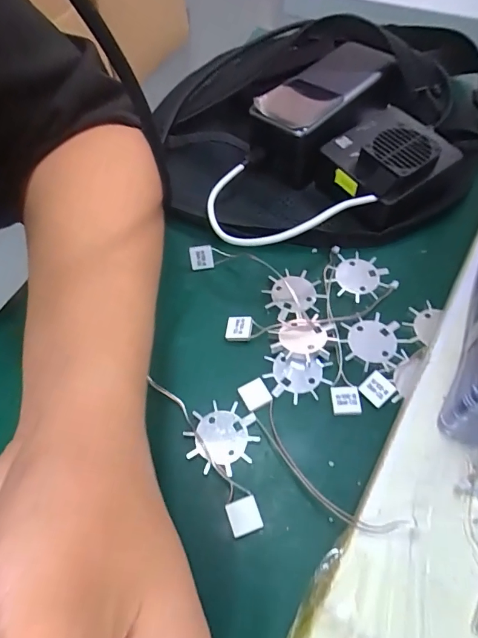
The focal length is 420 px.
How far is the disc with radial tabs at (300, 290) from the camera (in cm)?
28.0
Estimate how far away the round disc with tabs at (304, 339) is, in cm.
26.0
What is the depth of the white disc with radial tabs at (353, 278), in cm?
28.6
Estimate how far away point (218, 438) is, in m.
0.232
